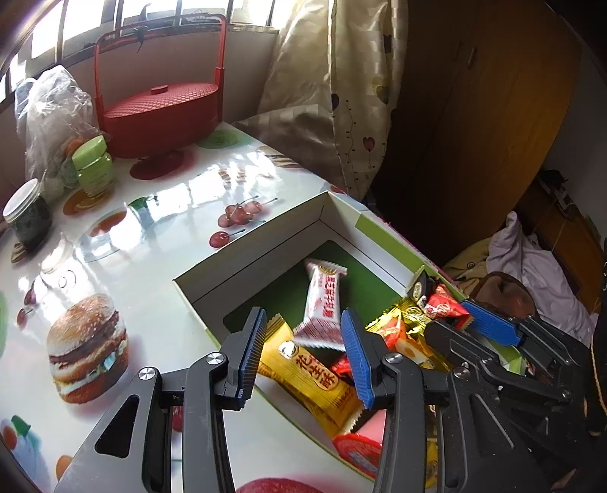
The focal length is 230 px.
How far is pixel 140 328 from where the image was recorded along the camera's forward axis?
0.431ft

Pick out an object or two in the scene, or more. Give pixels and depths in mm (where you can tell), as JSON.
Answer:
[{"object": "yellow peanut bar", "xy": [315, 383], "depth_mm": 113}, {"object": "red lidded basket", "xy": [159, 110], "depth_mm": 228}, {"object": "white candy bar", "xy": [323, 303], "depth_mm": 145}, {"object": "glossy tabletop", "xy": [152, 212], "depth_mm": 200}, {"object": "box", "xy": [266, 243], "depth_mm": 177}, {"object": "white lid", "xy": [22, 197]}]

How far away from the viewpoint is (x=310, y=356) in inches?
4.89

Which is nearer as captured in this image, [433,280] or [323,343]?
[323,343]

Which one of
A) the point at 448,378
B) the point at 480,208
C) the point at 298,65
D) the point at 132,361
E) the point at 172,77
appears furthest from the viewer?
the point at 480,208

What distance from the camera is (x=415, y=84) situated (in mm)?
539

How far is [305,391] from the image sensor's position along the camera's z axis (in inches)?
4.26

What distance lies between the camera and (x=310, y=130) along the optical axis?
512 mm

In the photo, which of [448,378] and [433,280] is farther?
[433,280]

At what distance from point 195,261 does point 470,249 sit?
2.982ft

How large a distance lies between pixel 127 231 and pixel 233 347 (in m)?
0.183

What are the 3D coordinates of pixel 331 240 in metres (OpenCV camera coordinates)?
(0.027, -0.013, 0.209)

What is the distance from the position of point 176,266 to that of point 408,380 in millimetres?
176

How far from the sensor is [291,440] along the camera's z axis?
0.108 metres

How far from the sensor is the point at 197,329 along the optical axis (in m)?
0.142

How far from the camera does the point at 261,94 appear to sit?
0.544 metres

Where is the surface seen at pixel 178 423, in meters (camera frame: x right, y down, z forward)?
(-0.074, 0.102, 0.098)

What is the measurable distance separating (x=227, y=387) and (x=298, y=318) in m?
0.095
